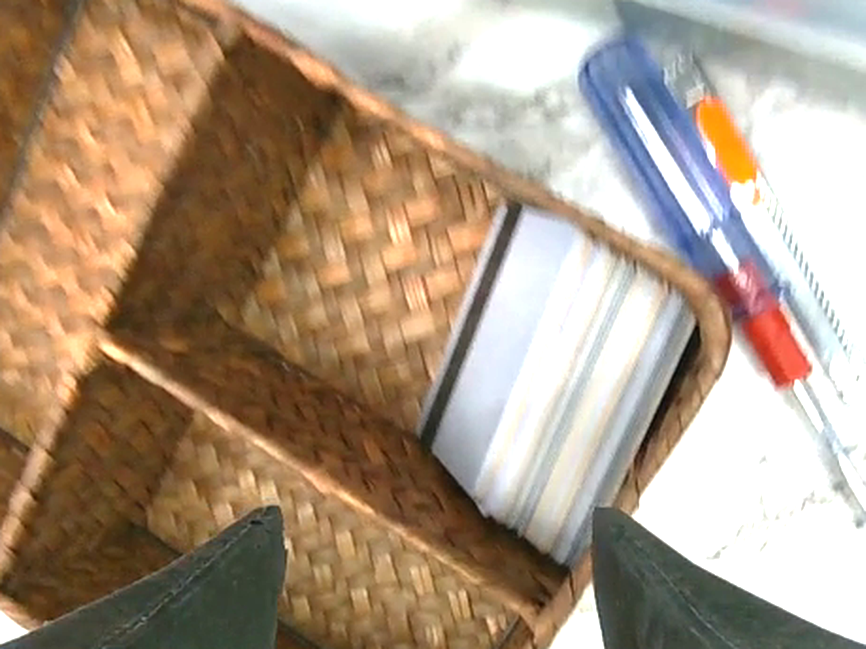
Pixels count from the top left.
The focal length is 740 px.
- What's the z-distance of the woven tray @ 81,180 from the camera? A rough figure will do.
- About 287mm from the camera.
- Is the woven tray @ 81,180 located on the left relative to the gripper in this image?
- yes
